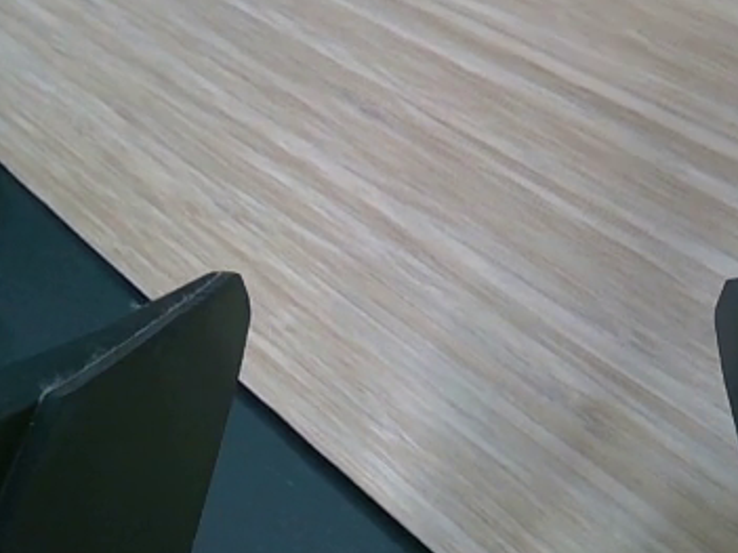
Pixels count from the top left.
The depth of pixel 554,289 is 217 millimeters.
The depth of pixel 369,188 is 254 millimeters.
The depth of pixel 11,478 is 87 millimeters.
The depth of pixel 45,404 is 95 millimeters.
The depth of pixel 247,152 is 283 millimeters.
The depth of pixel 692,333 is 196 millimeters.
